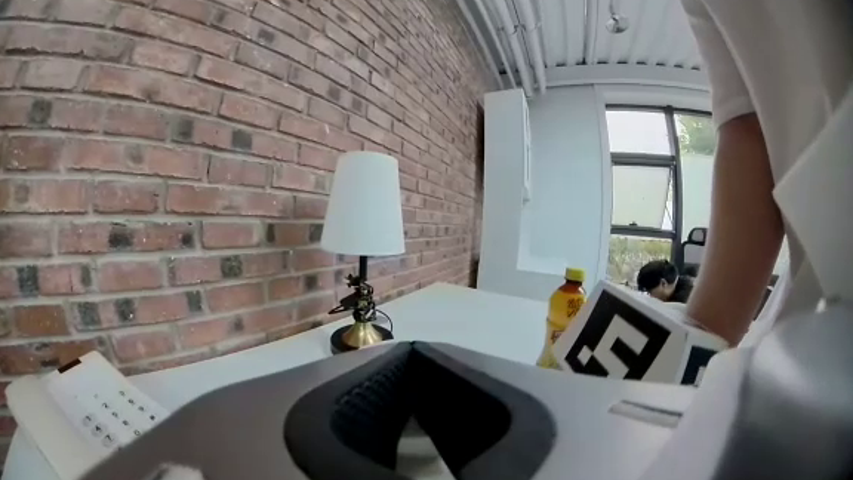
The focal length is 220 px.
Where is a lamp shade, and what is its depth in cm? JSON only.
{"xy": [363, 215], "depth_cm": 35.7}
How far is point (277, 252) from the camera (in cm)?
42.4
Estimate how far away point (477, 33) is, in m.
1.504
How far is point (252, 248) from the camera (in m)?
0.378
